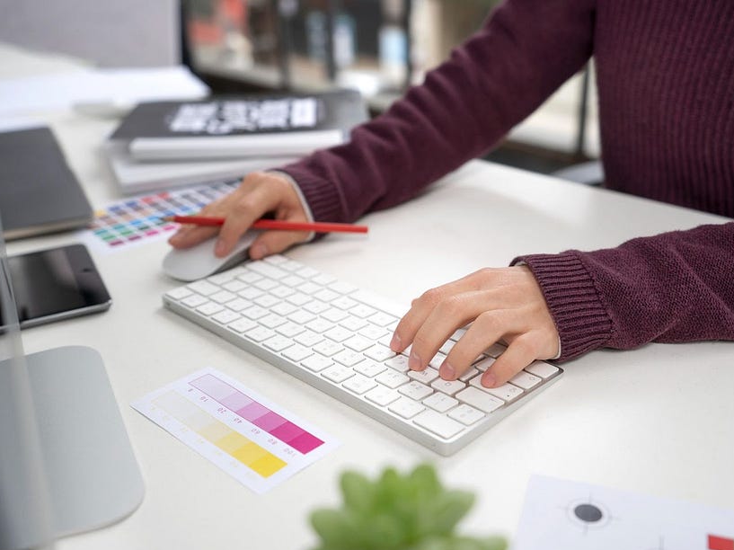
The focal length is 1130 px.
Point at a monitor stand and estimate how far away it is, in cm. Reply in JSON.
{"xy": [60, 442], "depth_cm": 65.2}
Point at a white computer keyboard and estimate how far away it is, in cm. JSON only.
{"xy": [351, 349], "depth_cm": 72.3}
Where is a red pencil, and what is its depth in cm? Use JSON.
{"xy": [269, 225], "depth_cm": 86.6}
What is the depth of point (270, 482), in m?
0.63
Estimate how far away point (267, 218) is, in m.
0.90
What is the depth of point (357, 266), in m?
0.86
